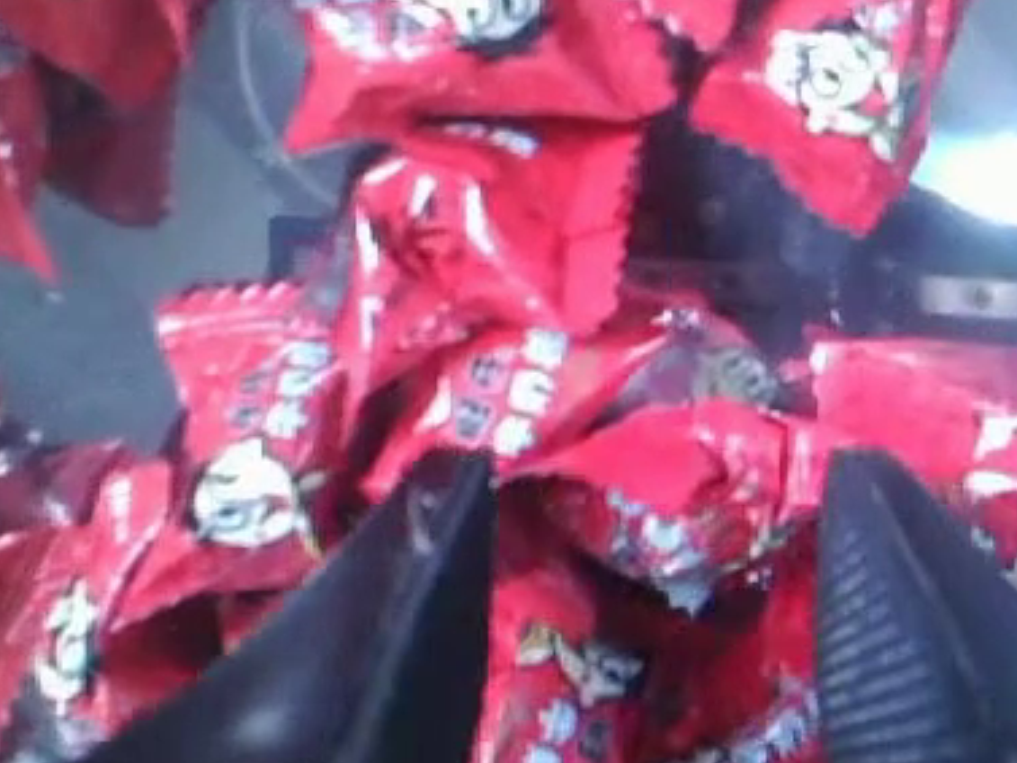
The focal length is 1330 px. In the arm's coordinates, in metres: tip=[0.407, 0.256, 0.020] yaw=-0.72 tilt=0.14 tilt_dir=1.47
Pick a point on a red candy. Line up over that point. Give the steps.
Red candy: pixel (673, 516)
Spot straight below the gripper: (667, 495)
Gap right in the image ≈ 0.001 m
Gap up in the image ≈ -0.002 m
Image right, in the arm's axes = (cos(yaw), sin(yaw)) = (cos(-0.72), sin(-0.72)) = (0.752, -0.659)
Image up, in the arm's axes = (-sin(yaw), cos(yaw)) = (0.659, 0.752)
Move = gap right × image right + gap up × image up = 0.001 × (0.752, -0.659) + (-0.002) × (0.659, 0.752) = (-0.001, -0.002) m
Goal = tip + move = (0.407, 0.256) + (-0.001, -0.002) = (0.406, 0.254) m
Distance to move = √((-0.001)² + (-0.002)²) = 0.002 m
Lined up before the move (within 0.02 m)? 0.002 < 0.02, so yes
